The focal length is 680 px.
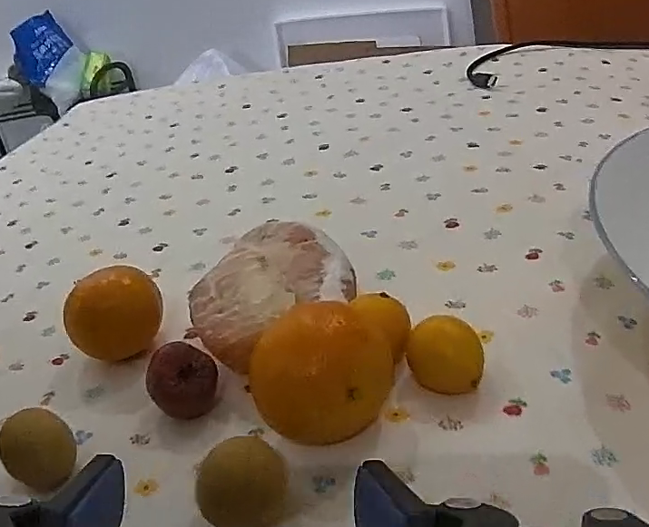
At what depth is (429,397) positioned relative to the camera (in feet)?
0.698

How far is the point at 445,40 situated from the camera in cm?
165.2

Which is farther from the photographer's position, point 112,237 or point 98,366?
point 112,237

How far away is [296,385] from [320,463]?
2.6 cm

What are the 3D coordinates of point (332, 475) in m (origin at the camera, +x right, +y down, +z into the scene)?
(0.003, 0.061, 0.191)

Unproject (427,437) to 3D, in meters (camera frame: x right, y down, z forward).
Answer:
(0.031, 0.051, 0.198)

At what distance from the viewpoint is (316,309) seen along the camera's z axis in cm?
20.1

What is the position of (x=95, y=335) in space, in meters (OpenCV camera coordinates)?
(-0.085, 0.026, 0.242)

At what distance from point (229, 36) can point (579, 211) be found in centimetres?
165.7

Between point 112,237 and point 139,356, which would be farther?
point 112,237

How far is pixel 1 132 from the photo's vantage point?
6.659 ft

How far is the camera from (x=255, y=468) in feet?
0.573

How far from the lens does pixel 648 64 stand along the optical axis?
1.551 ft

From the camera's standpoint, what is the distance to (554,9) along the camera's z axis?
1.857 feet

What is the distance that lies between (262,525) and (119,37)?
1.930m

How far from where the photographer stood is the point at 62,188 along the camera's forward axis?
0.434 meters

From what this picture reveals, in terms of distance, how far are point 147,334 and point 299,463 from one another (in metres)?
0.086

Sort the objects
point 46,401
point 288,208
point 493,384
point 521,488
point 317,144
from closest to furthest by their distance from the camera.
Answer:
point 521,488 → point 493,384 → point 46,401 → point 288,208 → point 317,144

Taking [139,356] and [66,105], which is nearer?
[139,356]

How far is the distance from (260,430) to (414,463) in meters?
0.052

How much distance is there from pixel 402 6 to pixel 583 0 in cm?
114.7

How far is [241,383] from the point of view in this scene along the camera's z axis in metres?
0.234

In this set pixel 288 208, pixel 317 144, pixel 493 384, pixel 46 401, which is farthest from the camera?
pixel 317 144
